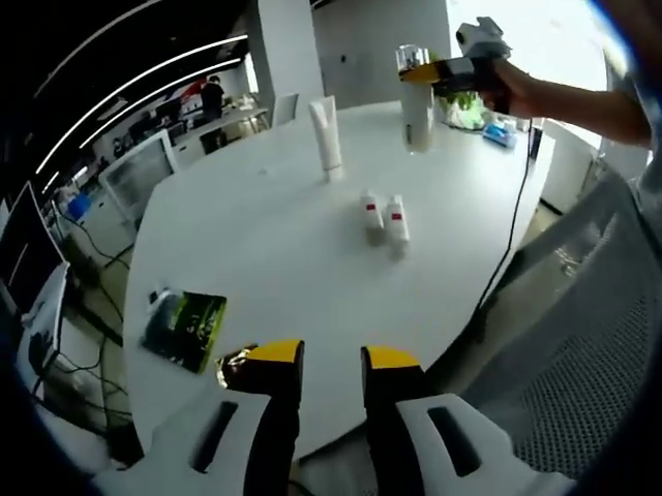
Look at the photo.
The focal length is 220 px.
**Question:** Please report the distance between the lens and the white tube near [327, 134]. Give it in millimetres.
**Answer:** It's 389 mm away.

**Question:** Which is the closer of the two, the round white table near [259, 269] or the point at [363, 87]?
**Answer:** I'd say the round white table near [259, 269].

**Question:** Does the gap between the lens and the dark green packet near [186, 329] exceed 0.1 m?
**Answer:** yes

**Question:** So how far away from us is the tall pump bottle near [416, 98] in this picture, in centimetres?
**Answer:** The camera is 22.0 cm from the tall pump bottle near [416, 98].

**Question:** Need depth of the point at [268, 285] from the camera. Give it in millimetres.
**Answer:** Approximately 287 mm.

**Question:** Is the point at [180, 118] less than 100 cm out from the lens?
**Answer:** no

